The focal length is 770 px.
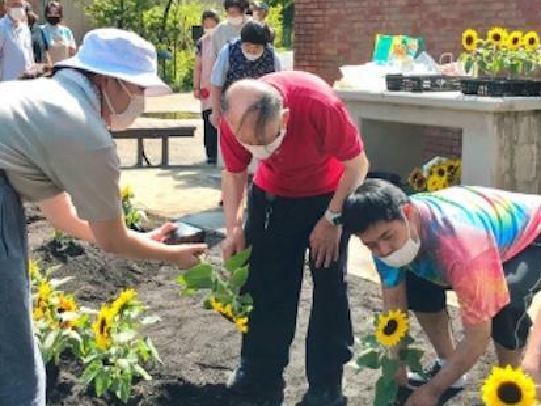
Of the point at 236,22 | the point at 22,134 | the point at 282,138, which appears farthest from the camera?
the point at 236,22

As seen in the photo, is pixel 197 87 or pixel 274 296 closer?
pixel 274 296

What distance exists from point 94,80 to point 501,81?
442cm

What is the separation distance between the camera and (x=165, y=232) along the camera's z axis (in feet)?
9.64

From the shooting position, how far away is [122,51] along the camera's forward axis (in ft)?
7.10

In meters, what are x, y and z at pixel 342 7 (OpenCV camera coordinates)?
(0.88, -2.38, 9.16)

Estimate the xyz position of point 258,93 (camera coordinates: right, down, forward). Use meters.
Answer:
(-0.04, -0.39, 2.69)

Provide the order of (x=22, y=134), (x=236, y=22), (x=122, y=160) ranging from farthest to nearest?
(x=122, y=160) > (x=236, y=22) > (x=22, y=134)

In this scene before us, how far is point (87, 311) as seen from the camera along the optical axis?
3242mm

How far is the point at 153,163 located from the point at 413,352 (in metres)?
6.66

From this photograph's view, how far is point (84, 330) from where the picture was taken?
3.13 meters

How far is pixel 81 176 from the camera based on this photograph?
80.3 inches

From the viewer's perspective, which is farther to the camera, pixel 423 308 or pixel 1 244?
pixel 423 308

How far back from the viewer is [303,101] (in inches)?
115

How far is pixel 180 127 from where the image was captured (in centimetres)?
853

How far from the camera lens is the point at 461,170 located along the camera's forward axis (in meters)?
6.13

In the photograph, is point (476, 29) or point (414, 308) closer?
point (414, 308)

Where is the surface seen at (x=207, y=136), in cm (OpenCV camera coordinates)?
(-70, -75, 861)

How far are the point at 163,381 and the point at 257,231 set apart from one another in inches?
28.2

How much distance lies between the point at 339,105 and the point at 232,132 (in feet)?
1.42

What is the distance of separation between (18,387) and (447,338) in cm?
187

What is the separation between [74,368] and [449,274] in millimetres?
1531

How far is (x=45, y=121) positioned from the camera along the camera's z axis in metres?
2.02
